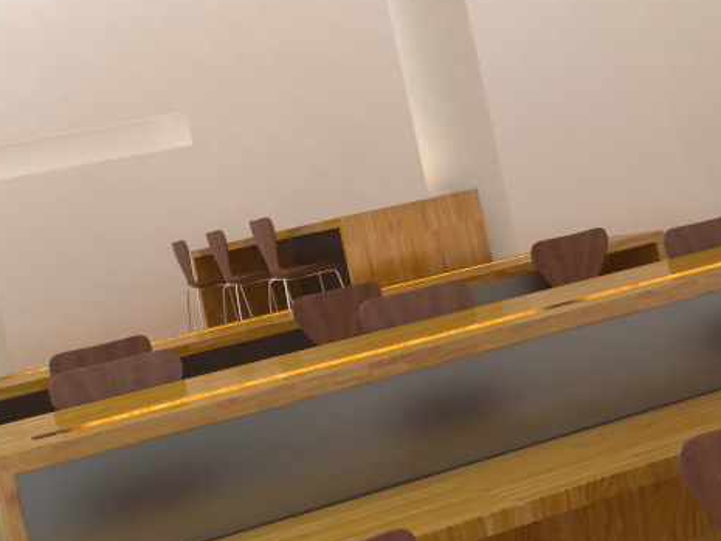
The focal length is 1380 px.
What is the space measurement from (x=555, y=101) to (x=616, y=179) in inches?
33.2

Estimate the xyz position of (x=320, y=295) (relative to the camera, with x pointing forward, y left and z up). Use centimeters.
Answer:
(554, 16, -10)

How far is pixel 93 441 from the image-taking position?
3.13 meters

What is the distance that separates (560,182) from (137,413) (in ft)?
22.1

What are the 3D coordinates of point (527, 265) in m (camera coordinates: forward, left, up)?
(6.19, -0.76, 0.02)

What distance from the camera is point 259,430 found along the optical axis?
10.8 feet

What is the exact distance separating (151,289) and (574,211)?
10.2ft

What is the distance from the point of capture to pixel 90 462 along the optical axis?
314cm

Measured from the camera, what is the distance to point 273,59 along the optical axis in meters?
10.5

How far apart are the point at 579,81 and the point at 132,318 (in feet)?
11.9

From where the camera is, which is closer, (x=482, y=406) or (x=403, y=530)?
(x=403, y=530)

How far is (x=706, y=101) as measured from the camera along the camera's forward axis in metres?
7.98

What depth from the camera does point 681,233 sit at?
4.70 m

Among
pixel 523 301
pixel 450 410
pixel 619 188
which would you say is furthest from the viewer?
pixel 619 188

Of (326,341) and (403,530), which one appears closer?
(403,530)

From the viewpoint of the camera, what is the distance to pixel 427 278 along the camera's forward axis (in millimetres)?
6683

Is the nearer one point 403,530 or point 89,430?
point 403,530

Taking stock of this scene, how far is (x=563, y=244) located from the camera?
597cm

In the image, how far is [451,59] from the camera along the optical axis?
293 inches

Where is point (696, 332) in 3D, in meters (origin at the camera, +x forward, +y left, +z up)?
(3.71, -0.91, -0.17)

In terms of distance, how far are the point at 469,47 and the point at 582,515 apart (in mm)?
4395

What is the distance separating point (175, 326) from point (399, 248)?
369cm

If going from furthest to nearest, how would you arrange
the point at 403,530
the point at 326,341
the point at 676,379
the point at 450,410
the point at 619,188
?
1. the point at 619,188
2. the point at 326,341
3. the point at 676,379
4. the point at 450,410
5. the point at 403,530
